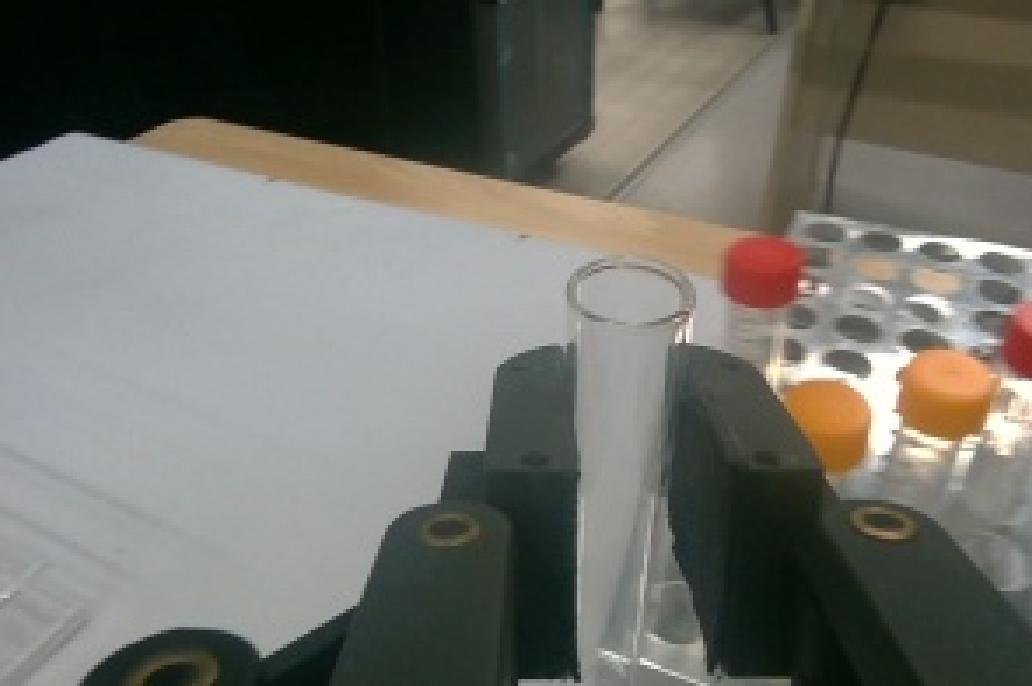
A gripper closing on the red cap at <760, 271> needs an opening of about 1.8 cm.
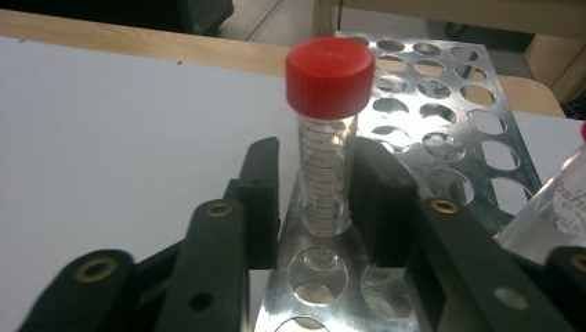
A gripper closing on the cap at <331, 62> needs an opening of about 1.7 cm.
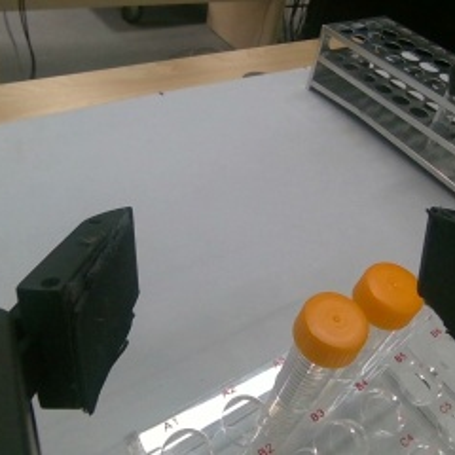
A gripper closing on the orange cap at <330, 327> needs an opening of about 2.0 cm.
